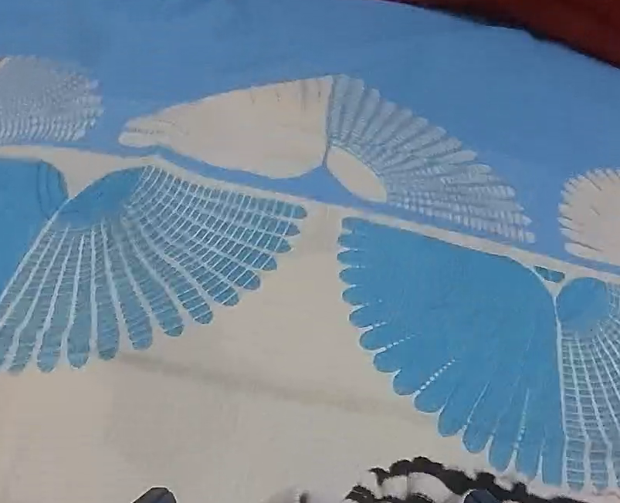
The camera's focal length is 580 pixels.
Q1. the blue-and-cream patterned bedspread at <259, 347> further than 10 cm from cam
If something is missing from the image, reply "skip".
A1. Yep

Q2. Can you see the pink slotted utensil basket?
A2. Nope

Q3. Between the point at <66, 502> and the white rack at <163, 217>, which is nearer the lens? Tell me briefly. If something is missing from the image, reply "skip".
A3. skip

